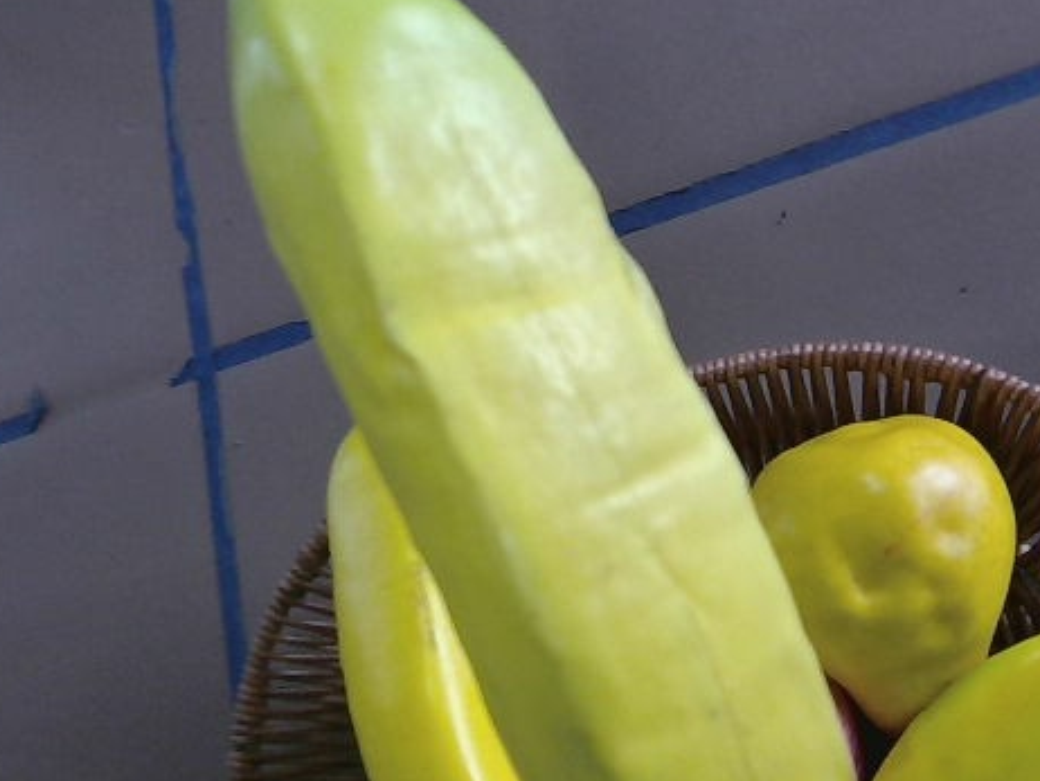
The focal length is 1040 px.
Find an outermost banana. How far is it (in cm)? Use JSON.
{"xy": [561, 469], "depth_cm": 12.2}
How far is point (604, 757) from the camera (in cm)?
11.9
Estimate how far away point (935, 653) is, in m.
0.26
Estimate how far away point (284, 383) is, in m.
0.42
